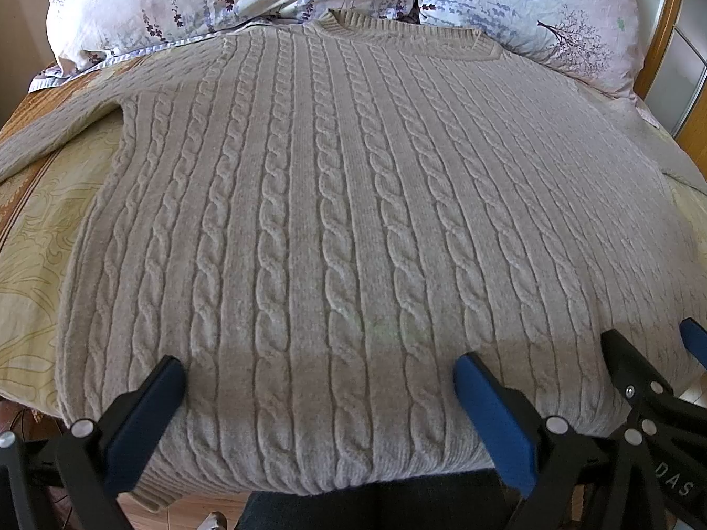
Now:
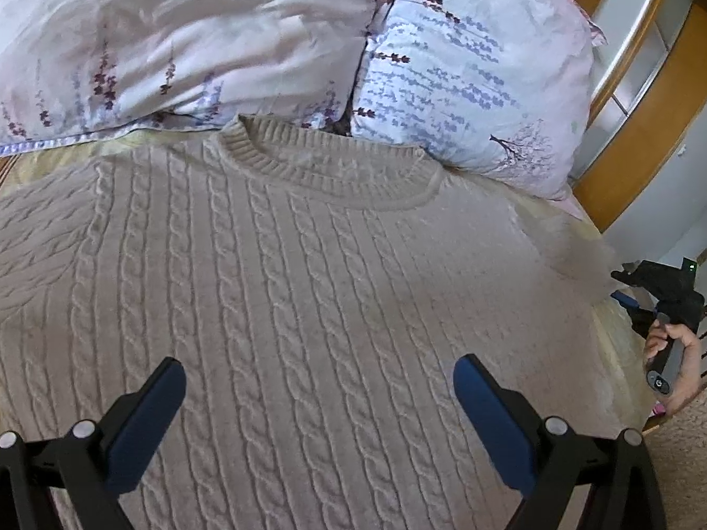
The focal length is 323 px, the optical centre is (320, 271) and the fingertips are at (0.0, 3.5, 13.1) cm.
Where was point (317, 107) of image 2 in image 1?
[389, 4]
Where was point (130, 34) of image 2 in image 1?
out of view
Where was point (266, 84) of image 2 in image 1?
out of view
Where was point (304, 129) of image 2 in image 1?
[381, 19]
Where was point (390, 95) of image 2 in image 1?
out of view
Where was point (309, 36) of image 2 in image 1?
out of view
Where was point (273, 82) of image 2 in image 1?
out of view
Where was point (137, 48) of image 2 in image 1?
out of view
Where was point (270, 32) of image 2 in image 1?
out of view
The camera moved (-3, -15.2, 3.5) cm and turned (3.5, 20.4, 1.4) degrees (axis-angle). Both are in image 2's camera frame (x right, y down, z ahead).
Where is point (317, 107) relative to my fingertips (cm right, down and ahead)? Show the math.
In image 1: (389, 4)
Lens distortion: too large to triangulate
Depth: about 27.8 cm
Right of the camera: about -0.3 cm
Down from the camera: about -15.6 cm
Offset = (right, down, depth) - fingertips = (-0.3, -15.6, 27.8) - (0.0, 3.5, 13.1) = (-0.3, -19.1, 14.7) cm
Between the fingers? no
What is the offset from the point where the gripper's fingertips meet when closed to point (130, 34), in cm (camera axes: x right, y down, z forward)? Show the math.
In image 1: out of view, so can't triangulate
Depth: about 16.7 cm
Right of the camera: about -14.8 cm
Down from the camera: about -18.5 cm
Offset = (right, down, depth) - fingertips = (-14.8, -18.5, 16.7) - (0.0, 3.5, 13.1) = (-14.8, -22.0, 3.6) cm
Between the fingers? no
